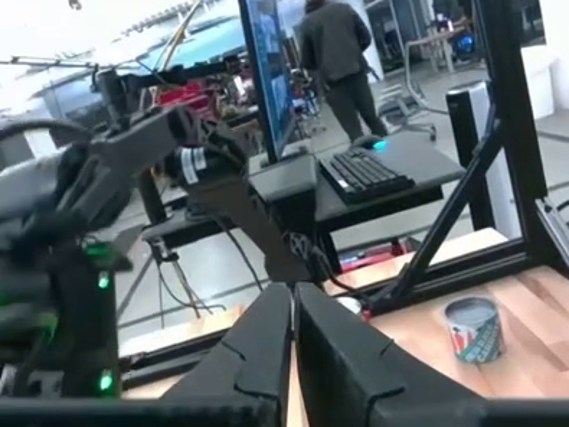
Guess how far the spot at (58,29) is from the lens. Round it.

453 centimeters

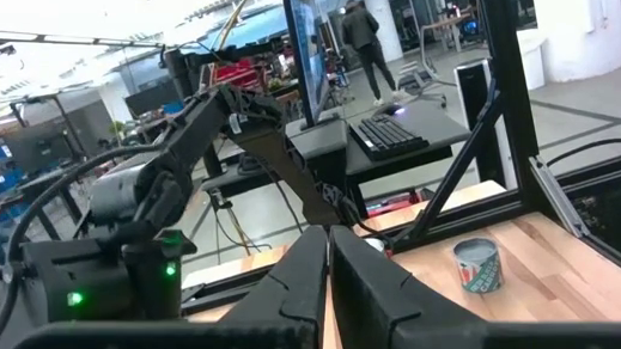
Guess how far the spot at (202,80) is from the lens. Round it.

119 centimeters

